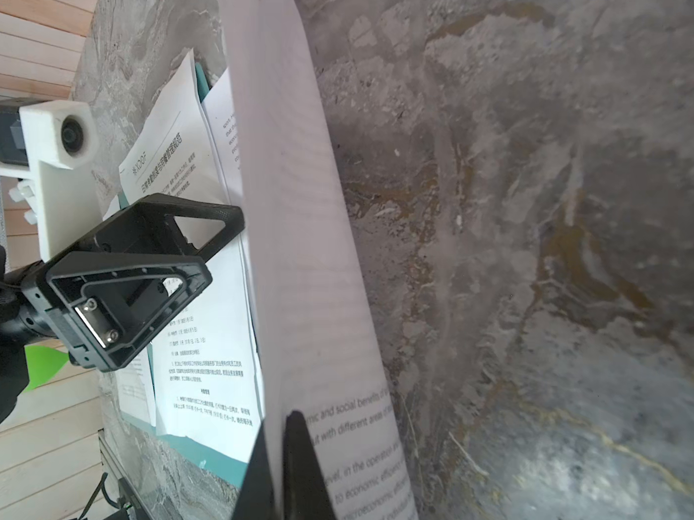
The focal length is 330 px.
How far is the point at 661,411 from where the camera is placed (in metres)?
0.11

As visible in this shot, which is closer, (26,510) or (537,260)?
(537,260)

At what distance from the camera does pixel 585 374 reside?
0.401 ft

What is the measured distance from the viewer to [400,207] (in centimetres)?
15.1

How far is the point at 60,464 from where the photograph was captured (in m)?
0.66

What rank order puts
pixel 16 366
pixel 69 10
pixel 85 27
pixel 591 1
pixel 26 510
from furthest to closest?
1. pixel 26 510
2. pixel 85 27
3. pixel 69 10
4. pixel 16 366
5. pixel 591 1

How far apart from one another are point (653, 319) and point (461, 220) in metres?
0.06

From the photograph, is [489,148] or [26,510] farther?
[26,510]

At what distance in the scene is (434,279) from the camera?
0.482 ft

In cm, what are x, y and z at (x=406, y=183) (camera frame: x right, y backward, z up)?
(2.3, -14.8, 3.1)

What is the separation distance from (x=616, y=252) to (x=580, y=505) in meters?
0.08

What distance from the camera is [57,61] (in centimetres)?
51.4

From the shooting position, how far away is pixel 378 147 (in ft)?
0.50

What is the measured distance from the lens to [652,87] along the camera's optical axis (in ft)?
0.34

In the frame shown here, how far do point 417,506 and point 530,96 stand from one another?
16.3cm

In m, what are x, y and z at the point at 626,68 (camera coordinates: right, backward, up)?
(0.073, -0.106, 0.049)

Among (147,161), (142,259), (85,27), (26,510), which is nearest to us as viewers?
(142,259)

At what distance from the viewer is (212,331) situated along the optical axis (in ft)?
0.88

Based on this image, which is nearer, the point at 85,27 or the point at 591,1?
the point at 591,1

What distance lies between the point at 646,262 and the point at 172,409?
0.39 metres

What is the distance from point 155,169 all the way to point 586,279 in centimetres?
34.2

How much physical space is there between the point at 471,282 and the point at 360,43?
10.8 cm

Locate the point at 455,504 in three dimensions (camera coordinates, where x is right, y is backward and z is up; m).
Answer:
(0.042, -0.155, -0.094)
